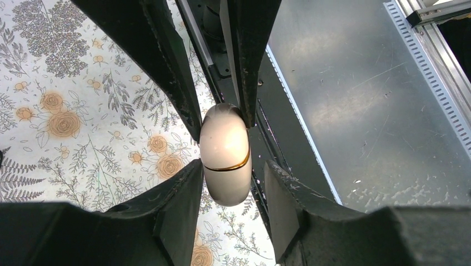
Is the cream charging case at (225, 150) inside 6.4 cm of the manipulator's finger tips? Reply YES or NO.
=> YES
